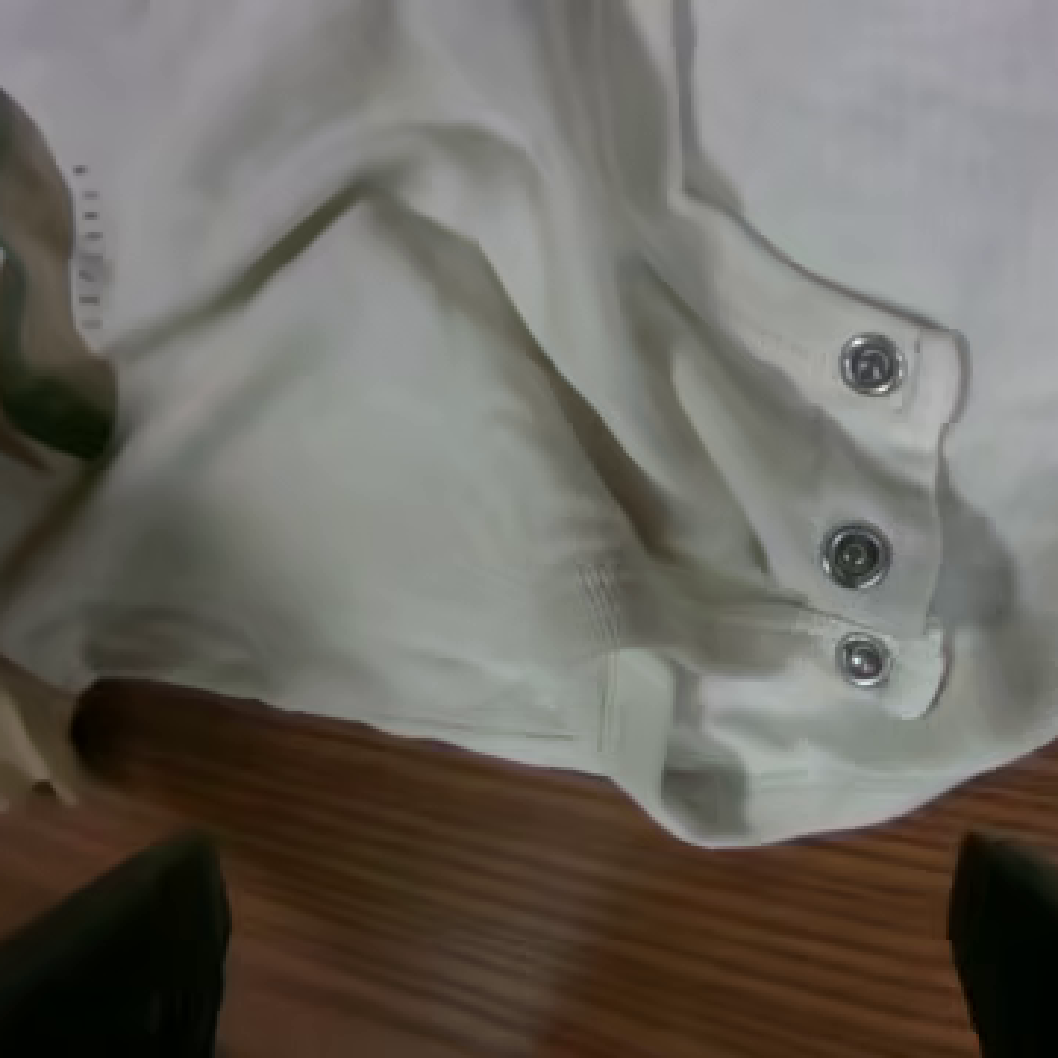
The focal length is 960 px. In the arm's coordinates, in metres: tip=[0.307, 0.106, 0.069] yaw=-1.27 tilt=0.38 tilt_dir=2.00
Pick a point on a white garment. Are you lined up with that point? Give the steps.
White garment: pixel (498, 445)
Spot straight below the gripper: (776, 555)
Offset right in the picture ≈ -0.051 m
Offset up in the picture ≈ 0.010 m
Picture right, in the arm's axes = (cos(yaw), sin(yaw)) = (cos(-1.27), sin(-1.27)) = (0.296, -0.955)
Picture up, in the arm's axes = (-sin(yaw), cos(yaw)) = (0.955, 0.296)
Move = offset right × picture right + offset up × picture up = -0.051 × (0.296, -0.955) + 0.010 × (0.955, 0.296) = (-0.006, 0.052) m
Goal = tip + move = (0.307, 0.106) + (-0.006, 0.052) = (0.301, 0.158) m
Length of the move = √((-0.006)² + 0.052²) = 0.052 m
Lined up (within 0.02 m)? 0.052 ≥ 0.02, so no
